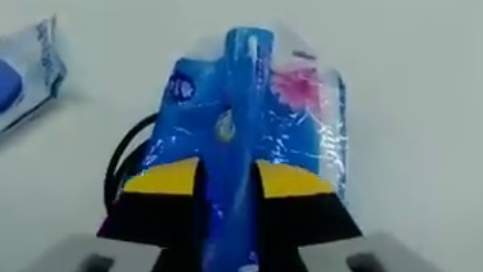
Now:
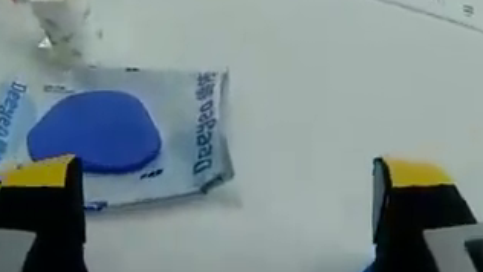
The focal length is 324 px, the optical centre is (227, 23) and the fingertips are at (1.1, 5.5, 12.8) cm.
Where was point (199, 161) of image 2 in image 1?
[47, 75]
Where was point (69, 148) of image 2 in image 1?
out of view
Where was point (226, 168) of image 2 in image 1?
[62, 69]
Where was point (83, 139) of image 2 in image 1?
out of view
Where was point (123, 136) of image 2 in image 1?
out of view
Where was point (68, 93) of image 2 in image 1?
out of view
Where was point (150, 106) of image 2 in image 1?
[9, 59]
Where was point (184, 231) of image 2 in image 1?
[52, 128]
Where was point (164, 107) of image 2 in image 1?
[18, 56]
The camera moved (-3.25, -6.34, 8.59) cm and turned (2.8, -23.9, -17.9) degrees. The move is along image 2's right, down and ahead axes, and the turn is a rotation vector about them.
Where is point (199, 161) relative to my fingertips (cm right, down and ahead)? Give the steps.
Same point in image 1: (47, 75)
Lens distortion: too large to triangulate
Estimated depth: about 19.2 cm
Right of the camera: about -1.8 cm
Down from the camera: about 8.8 cm
From the fingertips = (right, down, depth) - fingertips = (-1.8, 8.8, 19.2) - (1.1, 5.5, 12.8) = (-2.9, 3.3, 6.4) cm
If I closed now, would that point be between the fingertips? no
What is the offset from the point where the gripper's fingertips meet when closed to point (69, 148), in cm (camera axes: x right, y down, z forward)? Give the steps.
Same point in image 1: out of view, so can't triangulate
Estimated depth: about 20.7 cm
Right of the camera: about -11.8 cm
Down from the camera: about 9.4 cm
From the fingertips = (right, down, depth) - fingertips = (-11.8, 9.4, 20.7) - (1.1, 5.5, 12.8) = (-12.9, 3.9, 7.9) cm
If I closed now, would that point be between the fingertips? no
